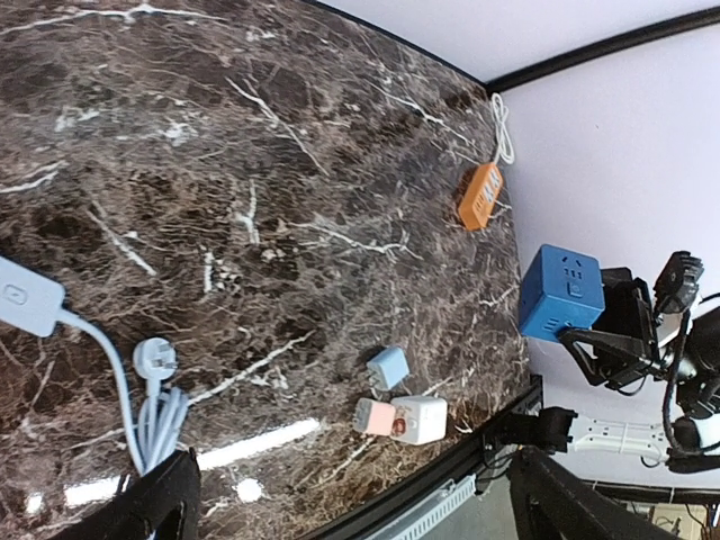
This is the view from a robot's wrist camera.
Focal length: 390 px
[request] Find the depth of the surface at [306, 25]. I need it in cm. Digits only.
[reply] 46.5
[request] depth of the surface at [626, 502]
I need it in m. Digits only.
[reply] 0.639
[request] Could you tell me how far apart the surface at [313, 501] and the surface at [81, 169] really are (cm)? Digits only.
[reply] 42.6
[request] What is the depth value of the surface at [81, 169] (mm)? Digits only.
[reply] 277
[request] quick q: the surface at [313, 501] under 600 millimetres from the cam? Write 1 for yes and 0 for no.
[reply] 1
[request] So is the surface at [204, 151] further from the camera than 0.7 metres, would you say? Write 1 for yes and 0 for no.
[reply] 0
